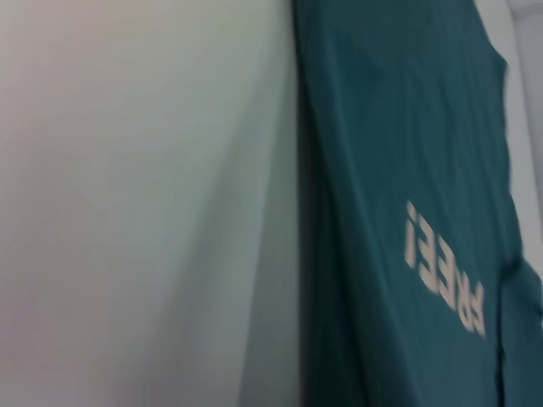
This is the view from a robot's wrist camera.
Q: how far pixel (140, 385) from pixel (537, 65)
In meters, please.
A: 1.084
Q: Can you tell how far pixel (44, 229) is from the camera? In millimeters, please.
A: 137
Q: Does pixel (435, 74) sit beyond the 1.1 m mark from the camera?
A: No
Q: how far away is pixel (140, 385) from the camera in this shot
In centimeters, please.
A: 15.3
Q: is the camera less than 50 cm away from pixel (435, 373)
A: Yes
